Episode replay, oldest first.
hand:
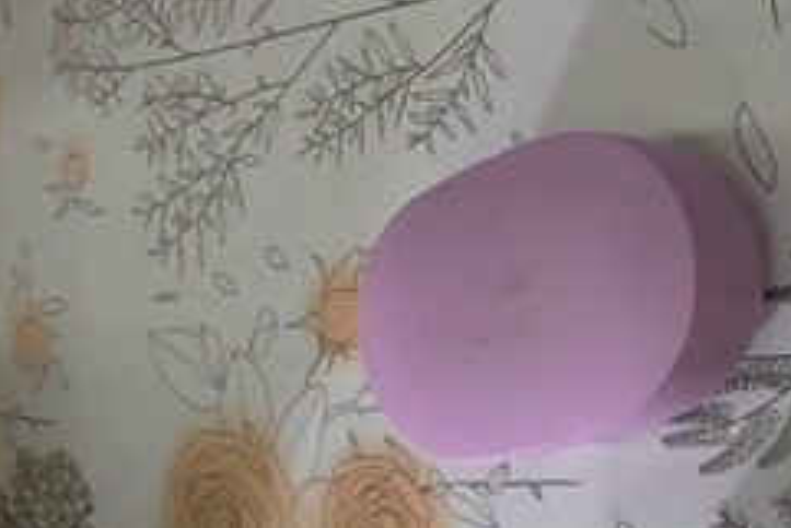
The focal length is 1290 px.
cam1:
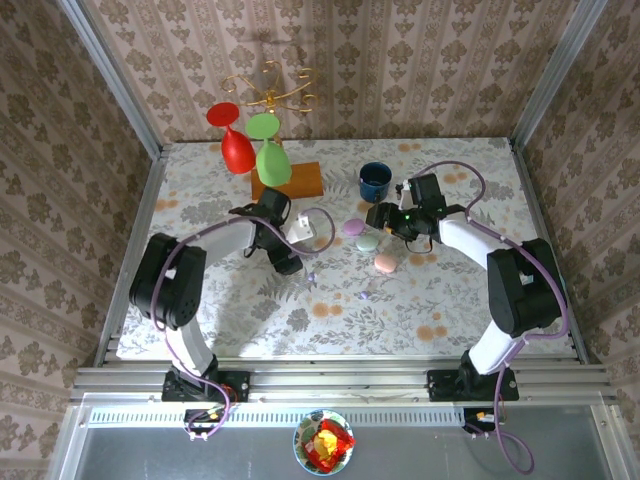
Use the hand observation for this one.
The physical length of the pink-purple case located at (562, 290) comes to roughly 6.0 centimetres.
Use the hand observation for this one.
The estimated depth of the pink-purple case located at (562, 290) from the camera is 16.5 centimetres.
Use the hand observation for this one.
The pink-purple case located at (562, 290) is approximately 4.0 centimetres in width.
